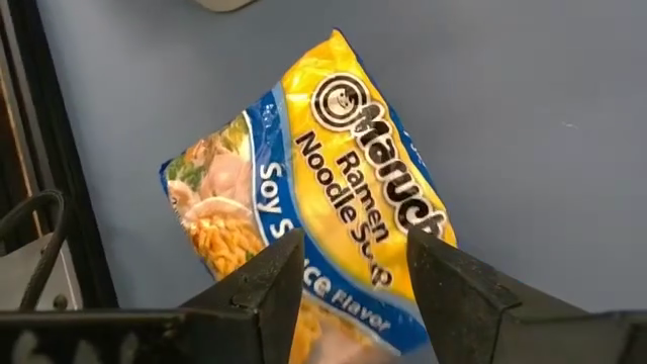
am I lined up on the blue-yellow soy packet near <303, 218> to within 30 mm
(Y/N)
Y

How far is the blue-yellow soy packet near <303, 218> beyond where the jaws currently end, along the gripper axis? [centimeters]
approximately 1.5 cm

